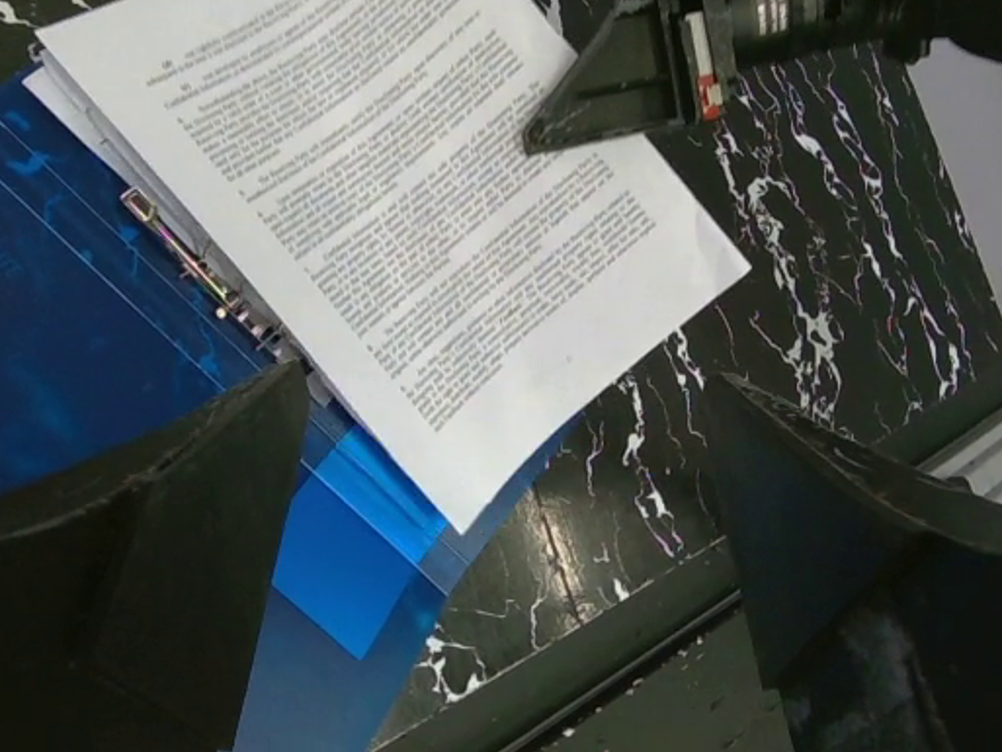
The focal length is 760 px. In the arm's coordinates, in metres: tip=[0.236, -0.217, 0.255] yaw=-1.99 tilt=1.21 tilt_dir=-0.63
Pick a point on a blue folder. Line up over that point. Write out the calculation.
Blue folder: pixel (53, 334)
Going straight down, the gripper lands at: (258, 460)
Offset right in the picture ≈ -0.091 m
Offset up in the picture ≈ 0.048 m
Picture right, in the arm's axes = (cos(yaw), sin(yaw)) = (cos(-1.99), sin(-1.99)) = (-0.407, -0.913)
Picture up, in the arm's axes = (-sin(yaw), cos(yaw)) = (0.913, -0.407)
Move = offset right * picture right + offset up * picture up = -0.091 * (-0.407, -0.913) + 0.048 * (0.913, -0.407) = (0.081, 0.064) m
Goal = tip + move = (0.236, -0.217) + (0.081, 0.064) = (0.317, -0.153) m
Distance to move = sqrt(0.081^2 + 0.064^2) = 0.103 m
Already lined up (within 0.02 m)? 0.103 >= 0.02, so no
